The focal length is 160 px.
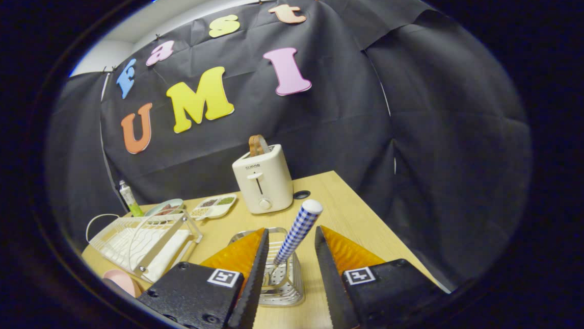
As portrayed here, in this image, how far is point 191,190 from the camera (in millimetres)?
732

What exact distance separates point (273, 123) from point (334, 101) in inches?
12.14

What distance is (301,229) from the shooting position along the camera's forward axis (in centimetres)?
9.9

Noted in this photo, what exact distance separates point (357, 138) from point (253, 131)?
48.7 cm

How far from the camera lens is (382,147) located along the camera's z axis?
0.740 metres

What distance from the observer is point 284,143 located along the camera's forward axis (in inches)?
28.86

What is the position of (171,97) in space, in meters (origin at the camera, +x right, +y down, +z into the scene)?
(-0.638, -0.412, 0.621)

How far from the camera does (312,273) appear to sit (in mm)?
191

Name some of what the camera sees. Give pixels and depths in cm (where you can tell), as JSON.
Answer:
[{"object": "spoon", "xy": [297, 230], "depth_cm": 10.1}, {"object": "wire basket", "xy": [282, 283]}]

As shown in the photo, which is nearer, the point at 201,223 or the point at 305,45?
the point at 201,223

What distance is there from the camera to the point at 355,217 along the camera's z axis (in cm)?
30.3

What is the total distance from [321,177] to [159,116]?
0.896 meters

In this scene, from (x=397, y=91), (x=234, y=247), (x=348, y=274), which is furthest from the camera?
(x=397, y=91)

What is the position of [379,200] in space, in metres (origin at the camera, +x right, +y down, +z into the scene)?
(0.499, 0.236, 0.823)

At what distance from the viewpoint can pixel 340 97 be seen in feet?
2.272

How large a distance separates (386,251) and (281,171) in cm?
30.9

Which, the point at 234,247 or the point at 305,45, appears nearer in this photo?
the point at 234,247

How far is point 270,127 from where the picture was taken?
712 mm
